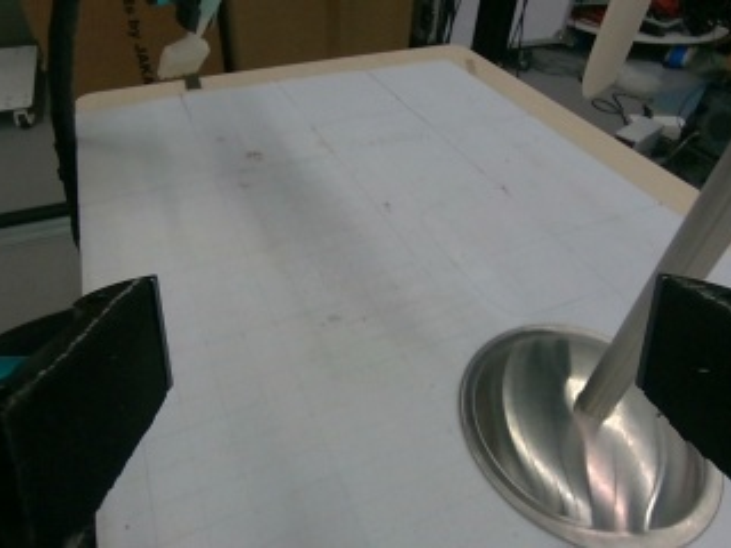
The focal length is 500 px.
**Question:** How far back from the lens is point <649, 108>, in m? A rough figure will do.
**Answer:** 2.10 m

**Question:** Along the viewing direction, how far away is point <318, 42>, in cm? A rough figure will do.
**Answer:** 191 cm

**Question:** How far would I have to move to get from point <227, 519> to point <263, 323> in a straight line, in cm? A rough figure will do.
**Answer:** 13 cm

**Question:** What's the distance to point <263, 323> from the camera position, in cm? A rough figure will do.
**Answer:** 35 cm

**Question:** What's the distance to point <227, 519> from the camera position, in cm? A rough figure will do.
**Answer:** 25 cm

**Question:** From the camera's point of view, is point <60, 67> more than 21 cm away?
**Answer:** yes

